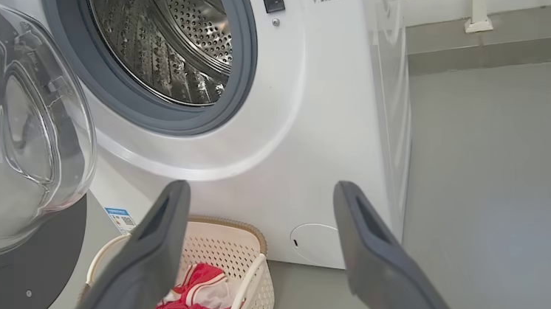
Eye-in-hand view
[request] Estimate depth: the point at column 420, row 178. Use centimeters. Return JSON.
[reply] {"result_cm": 75.4}
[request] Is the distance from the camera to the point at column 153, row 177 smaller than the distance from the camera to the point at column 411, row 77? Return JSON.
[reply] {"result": true}
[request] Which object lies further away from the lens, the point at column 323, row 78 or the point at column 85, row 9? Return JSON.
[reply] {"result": "point at column 85, row 9"}
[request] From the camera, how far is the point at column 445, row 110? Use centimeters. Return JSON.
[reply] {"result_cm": 92.2}
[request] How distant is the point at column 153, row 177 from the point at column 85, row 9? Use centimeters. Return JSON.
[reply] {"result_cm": 28.5}
